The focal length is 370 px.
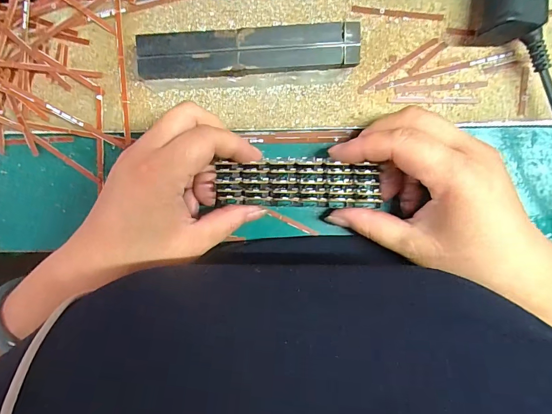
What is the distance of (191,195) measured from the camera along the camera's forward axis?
250 millimetres

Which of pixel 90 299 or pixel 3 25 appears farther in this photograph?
pixel 3 25

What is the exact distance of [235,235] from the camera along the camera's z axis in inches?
10.50

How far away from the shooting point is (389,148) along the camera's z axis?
0.21m

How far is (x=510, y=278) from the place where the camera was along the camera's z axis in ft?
0.69

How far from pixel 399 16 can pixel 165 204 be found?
19.5 cm

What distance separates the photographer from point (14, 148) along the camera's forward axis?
10.18 inches

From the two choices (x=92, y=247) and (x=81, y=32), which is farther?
(x=81, y=32)

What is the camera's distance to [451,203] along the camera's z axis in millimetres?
204

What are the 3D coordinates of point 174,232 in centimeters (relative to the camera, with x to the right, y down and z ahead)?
(-6.0, 1.5, 20.8)

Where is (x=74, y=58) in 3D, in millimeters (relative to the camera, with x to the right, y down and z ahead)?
(-141, -104, 245)

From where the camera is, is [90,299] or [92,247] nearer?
[90,299]

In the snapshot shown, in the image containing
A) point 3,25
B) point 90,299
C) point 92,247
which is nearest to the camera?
point 90,299

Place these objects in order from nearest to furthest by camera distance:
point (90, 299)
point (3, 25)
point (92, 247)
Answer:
point (90, 299), point (92, 247), point (3, 25)

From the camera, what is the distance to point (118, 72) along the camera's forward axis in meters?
0.25

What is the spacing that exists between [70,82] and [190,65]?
0.09 m

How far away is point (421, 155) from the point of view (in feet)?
0.67

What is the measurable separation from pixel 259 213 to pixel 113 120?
0.12 m

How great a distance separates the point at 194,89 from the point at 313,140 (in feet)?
0.30

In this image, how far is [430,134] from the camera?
0.699 ft

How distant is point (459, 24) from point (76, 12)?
256mm

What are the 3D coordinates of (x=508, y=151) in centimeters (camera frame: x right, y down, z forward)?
(16.1, -3.9, 27.0)

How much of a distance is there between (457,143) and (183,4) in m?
0.20
